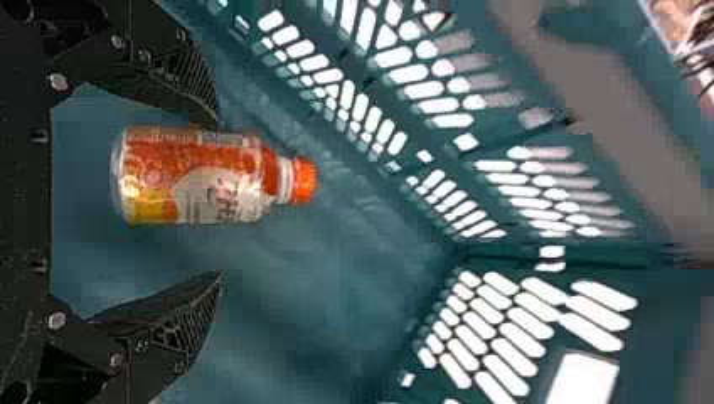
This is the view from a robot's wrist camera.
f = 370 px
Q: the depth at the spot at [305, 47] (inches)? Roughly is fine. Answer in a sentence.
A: The distance between the lens and the spot at [305, 47] is 10 in.
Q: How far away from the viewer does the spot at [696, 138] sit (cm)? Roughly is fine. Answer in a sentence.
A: The depth of the spot at [696, 138] is 16 cm.
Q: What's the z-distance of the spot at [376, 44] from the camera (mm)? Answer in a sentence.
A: The camera sees the spot at [376, 44] at a depth of 215 mm.
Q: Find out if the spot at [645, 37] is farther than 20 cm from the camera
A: No
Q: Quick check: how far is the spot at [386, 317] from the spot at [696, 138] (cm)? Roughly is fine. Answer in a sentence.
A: The direct distance between the spot at [386, 317] and the spot at [696, 138] works out to 27 cm.
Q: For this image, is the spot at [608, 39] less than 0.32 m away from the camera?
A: Yes
